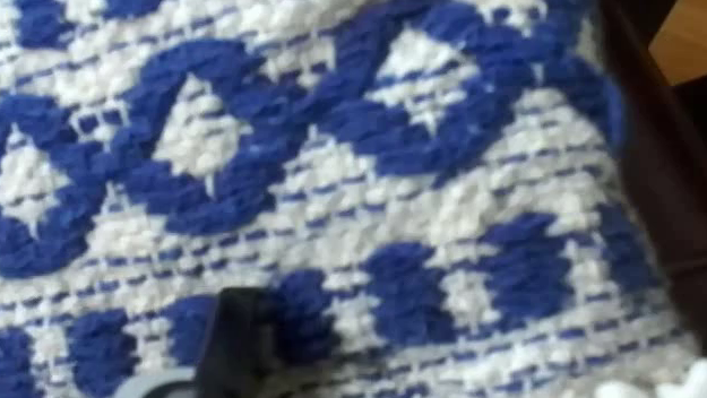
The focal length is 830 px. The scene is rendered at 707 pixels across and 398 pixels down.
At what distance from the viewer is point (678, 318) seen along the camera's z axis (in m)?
0.15

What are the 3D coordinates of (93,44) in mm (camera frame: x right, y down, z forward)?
(-53, -31, 167)

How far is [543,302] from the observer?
14.3 cm

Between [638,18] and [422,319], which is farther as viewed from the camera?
[638,18]

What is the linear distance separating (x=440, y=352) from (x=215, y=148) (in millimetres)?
56

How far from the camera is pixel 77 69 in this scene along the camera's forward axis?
0.17 metres

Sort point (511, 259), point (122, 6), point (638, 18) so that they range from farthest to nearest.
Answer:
point (638, 18)
point (122, 6)
point (511, 259)

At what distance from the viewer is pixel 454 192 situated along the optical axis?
14.7cm

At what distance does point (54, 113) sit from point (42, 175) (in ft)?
0.04

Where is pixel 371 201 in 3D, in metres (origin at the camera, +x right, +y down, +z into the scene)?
(0.003, 0.001, 0.150)

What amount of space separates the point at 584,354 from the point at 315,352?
0.05 metres

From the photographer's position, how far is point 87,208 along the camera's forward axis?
0.17 m

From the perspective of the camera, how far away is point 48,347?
0.547ft

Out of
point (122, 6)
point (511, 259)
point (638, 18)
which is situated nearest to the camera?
point (511, 259)

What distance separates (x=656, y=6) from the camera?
48.5 centimetres

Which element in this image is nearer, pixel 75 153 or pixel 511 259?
pixel 511 259

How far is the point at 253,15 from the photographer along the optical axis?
6.22 inches

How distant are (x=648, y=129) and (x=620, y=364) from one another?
0.467 feet

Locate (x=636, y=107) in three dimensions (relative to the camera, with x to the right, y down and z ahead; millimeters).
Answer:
(90, -29, 270)

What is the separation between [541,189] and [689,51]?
1021 mm

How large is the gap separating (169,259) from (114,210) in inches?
0.62

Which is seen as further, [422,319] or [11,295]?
[11,295]

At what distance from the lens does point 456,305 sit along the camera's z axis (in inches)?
5.73
